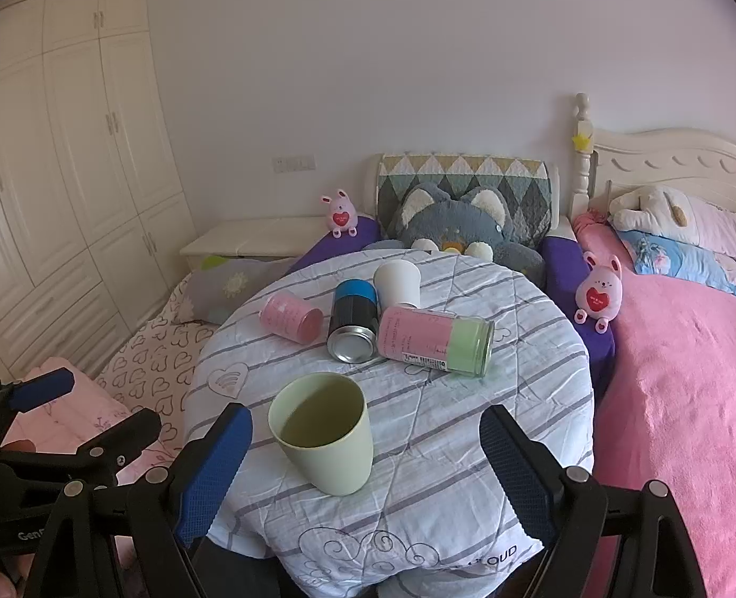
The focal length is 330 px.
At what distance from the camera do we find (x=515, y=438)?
86mm

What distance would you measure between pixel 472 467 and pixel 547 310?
293mm

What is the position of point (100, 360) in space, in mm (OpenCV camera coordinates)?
(-1549, 327, 1400)

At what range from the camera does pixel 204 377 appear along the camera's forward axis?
0.412 meters

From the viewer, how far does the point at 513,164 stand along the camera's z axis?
107.1 centimetres

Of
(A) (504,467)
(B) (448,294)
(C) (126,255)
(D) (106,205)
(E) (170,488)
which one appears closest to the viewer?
(E) (170,488)

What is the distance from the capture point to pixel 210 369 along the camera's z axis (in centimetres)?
42.4

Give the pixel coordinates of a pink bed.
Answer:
(698, 382)

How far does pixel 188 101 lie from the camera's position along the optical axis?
1486 mm

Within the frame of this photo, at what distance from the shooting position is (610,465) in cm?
46.6

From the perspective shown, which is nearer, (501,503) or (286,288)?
(501,503)

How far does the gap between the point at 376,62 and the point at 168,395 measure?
1528 millimetres

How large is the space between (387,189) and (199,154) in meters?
1.294

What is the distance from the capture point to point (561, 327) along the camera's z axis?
1.359 ft

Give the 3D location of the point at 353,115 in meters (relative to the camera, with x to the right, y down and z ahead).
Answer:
(-0.063, -0.816, 1.283)

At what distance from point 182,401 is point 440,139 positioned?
138.8 cm

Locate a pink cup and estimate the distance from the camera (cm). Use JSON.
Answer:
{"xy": [291, 319], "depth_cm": 42.8}

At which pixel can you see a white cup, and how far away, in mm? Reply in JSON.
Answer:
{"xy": [398, 283], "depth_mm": 452}

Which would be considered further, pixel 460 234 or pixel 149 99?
pixel 149 99

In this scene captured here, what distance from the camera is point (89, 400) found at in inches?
26.81
